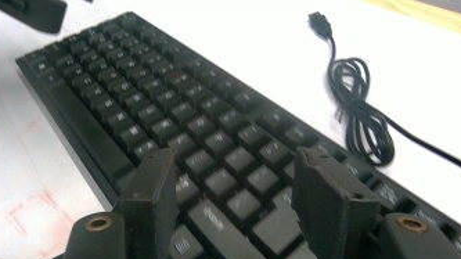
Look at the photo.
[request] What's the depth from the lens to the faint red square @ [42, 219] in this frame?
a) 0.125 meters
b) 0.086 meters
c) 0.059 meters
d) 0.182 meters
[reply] d
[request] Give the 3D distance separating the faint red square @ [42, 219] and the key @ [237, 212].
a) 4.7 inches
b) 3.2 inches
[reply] a
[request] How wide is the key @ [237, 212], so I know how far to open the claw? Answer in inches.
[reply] 0.6 inches.
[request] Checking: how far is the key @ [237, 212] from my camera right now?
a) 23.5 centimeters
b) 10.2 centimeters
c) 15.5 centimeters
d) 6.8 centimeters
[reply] c
